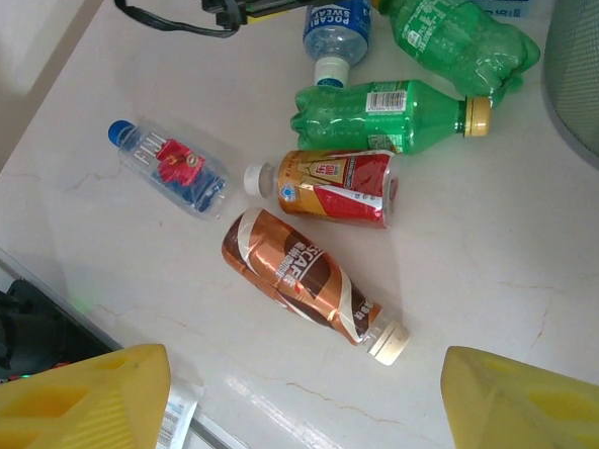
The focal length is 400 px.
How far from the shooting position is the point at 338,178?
1.021 ft

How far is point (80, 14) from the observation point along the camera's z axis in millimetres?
599

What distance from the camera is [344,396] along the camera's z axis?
32.0cm

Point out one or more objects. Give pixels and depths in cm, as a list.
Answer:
- red-labelled bottle (328,188): 31.3 cm
- brown bottle (303,279): 30.2 cm

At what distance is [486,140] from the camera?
337mm

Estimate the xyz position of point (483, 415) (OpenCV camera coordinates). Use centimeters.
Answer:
(3.5, 3.7, 7.6)

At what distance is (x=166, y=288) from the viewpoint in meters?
0.406

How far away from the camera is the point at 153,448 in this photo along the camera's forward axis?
89mm

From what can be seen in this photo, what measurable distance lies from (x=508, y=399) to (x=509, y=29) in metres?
0.322

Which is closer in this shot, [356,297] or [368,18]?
[356,297]

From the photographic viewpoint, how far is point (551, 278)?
29.3 cm

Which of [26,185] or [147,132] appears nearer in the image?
[147,132]

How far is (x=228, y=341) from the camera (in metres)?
0.367

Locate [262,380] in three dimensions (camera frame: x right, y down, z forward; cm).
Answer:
(-3.2, 13.7, 34.7)

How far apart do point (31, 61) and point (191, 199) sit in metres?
0.433

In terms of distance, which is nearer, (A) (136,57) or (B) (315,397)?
(B) (315,397)

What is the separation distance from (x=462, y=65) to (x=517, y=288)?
18.0 centimetres

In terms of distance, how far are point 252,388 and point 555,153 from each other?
320 mm
